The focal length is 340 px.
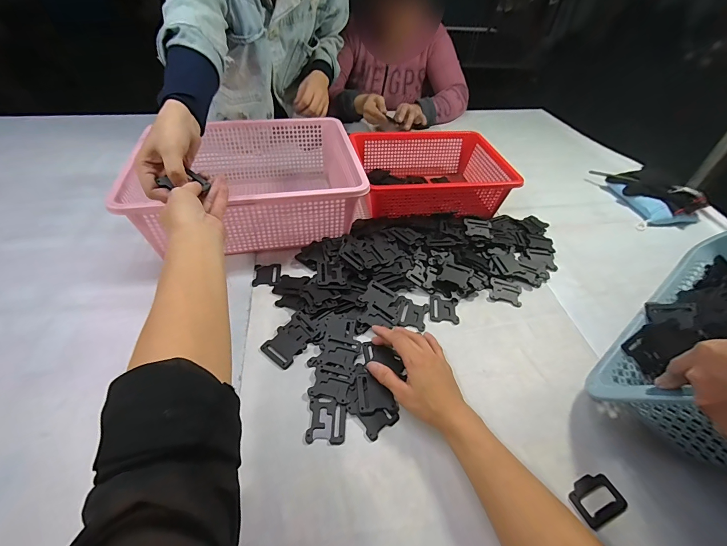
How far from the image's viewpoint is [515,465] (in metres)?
0.338

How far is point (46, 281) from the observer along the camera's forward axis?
0.540 m

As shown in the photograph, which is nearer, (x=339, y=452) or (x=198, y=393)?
(x=198, y=393)

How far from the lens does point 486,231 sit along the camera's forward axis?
0.632m

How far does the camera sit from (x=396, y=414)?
0.406m

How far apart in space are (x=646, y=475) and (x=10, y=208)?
3.716ft

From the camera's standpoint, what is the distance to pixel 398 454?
37.6cm

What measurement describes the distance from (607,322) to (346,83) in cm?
104.9

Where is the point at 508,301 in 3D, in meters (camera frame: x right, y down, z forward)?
(0.235, 0.047, 0.553)

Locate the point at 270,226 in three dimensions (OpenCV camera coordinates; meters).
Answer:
(-0.156, -0.078, 0.576)

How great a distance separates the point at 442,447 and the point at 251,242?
0.435m

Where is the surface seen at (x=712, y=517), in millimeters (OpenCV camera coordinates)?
(354, 247, 347)

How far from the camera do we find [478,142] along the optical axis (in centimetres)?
78.5

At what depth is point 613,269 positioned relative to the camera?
640 mm

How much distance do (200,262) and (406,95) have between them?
1085 mm

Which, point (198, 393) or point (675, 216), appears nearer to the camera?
point (198, 393)

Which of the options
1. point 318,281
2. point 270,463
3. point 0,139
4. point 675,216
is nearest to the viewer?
point 270,463

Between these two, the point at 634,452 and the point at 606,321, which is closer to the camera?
the point at 634,452

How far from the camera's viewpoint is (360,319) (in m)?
0.493

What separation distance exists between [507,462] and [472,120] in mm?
1137

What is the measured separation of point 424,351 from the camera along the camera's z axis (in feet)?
1.414

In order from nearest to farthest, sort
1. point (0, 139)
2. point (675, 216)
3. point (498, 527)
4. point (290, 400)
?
point (498, 527), point (290, 400), point (675, 216), point (0, 139)

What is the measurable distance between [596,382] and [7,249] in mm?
936
